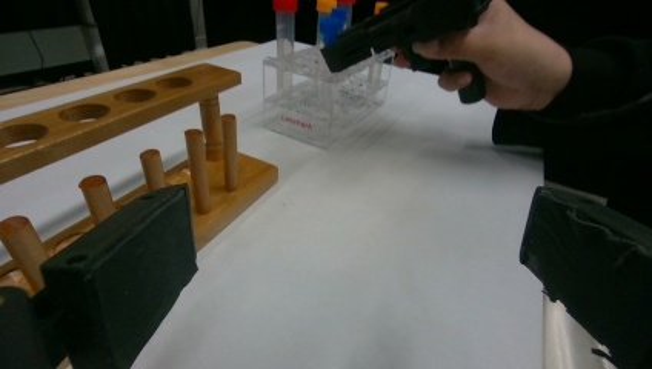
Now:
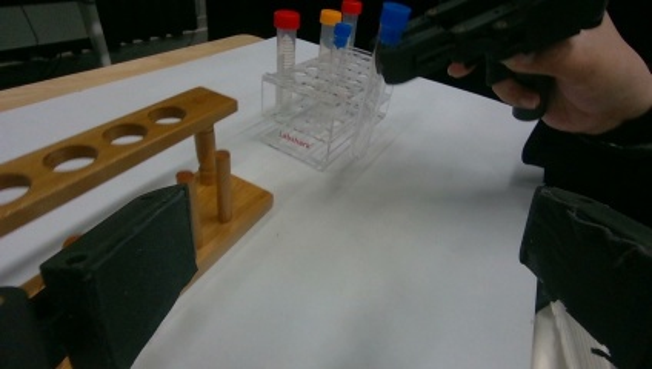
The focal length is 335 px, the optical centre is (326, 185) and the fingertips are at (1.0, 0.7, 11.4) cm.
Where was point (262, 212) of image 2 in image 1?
[268, 185]
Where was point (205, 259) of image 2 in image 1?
[213, 223]
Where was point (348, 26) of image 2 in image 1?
[344, 12]
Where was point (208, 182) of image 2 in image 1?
[214, 157]
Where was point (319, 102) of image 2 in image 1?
[319, 83]
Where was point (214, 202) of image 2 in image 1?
[221, 174]
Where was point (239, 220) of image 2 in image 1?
[245, 190]
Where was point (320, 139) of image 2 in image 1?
[322, 118]
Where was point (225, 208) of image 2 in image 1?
[232, 175]
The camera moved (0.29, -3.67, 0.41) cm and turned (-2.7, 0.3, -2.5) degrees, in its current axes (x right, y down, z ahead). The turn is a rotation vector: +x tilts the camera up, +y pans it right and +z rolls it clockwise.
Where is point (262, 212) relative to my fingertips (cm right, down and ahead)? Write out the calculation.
In image 1: (268, 185)
Lens distortion: small
Without the rotation = (268, 185) rotated by (2.7, -0.3, 2.5) degrees = (267, 167)
Parallax in y = 167 - 212 = -45 px
Pixels from centre = 167 - 185 = -18 px
Depth = (focal length * move down - pixels from centre * move ahead) / parallax = (335 * (-3.67) - (-18) * 0.41) / (-45) = (-1229.45 - (-7.38)) / (-45) = -1222.07 / (-45) = 27.2 cm
Right of the camera = (x - centre x) * depth / focal length = (262 - 326) * 27.2 / 335 = -5.2 cm
Down from the camera = (y - centre y) * depth / focal length = (212 - 185) * 27.2 / 335 = 2.2 cm
From the fingertips = (right, down, depth) - fingertips = (-5.2, 2.2, 27.2) - (1.0, 0.7, 11.4) = (-6.2, 1.5, 15.8) cm
Between the fingers? no
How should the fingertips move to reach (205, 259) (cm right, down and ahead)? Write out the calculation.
In image 1: (213, 223)
Lens distortion: small
Without the rotation = (213, 223) rotated by (2.7, -0.3, 2.5) degrees = (210, 202)
Parallax in y = 202 - 259 = -57 px
Pixels from centre = 202 - 185 = 17 px
Depth = (focal length * move down - pixels from centre * move ahead) / parallax = (335 * (-3.67) - 17 * 0.41) / (-57) = (-1229.45 - 6.97) / (-57) = -1236.42 / (-57) = 21.7 cm
Right of the camera = (x - centre x) * depth / focal length = (205 - 326) * 21.7 / 335 = -7.8 cm
Down from the camera = (y - centre y) * depth / focal length = (259 - 185) * 21.7 / 335 = 4.8 cm
From the fingertips = (right, down, depth) - fingertips = (-7.8, 4.8, 21.7) - (1.0, 0.7, 11.4) = (-8.8, 4.1, 10.3) cm
Between the fingers? no
